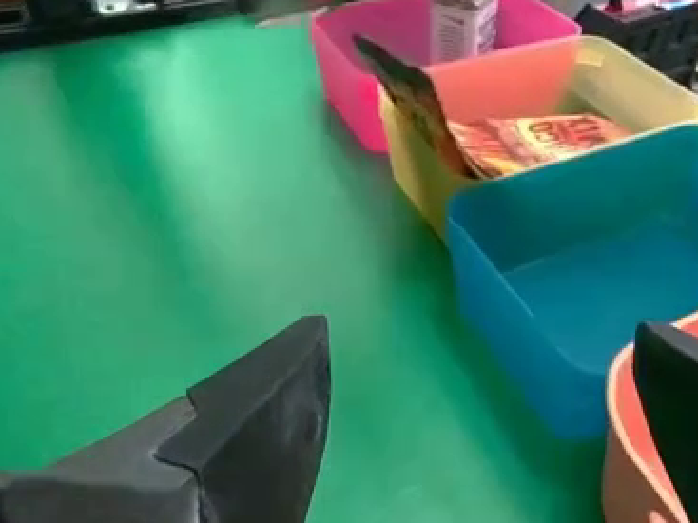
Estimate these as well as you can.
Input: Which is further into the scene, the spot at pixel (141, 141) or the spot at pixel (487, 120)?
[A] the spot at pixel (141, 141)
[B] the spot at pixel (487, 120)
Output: A
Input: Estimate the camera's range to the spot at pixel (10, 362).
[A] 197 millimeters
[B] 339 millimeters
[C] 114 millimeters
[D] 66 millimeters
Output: B
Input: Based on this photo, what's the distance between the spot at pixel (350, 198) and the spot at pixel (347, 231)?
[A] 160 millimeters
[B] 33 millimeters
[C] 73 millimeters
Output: B
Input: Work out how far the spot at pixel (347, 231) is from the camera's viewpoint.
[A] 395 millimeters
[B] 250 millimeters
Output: A
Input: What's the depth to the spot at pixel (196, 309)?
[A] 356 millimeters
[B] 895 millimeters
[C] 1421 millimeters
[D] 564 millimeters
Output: A
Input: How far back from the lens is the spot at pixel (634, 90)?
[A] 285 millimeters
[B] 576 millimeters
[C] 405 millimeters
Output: C
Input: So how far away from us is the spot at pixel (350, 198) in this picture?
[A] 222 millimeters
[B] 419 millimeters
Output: B
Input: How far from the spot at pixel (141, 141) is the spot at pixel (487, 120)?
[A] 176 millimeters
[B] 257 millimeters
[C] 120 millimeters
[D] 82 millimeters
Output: B
